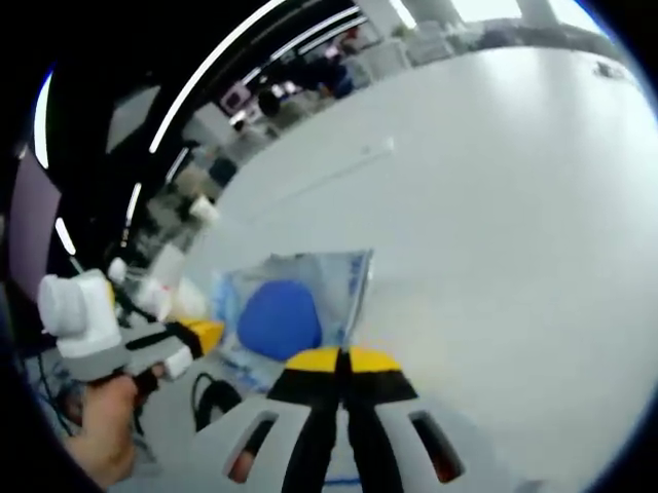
Q: From the camera, how far is pixel (x=381, y=158)?
A: 26.7 cm
Q: Pixel (x=419, y=318) closer than 10 cm to the lens?
A: No
Q: In this photo, does pixel (x=370, y=128) lie less than 80 cm from the point the shot was taken from?
A: Yes
Q: Tell me which of pixel (x=399, y=113) and pixel (x=392, y=174) sits nearer to the lens.
A: Pixel (x=392, y=174)
Q: closer to camera: pixel (x=514, y=275) or pixel (x=289, y=309)?
A: Pixel (x=514, y=275)
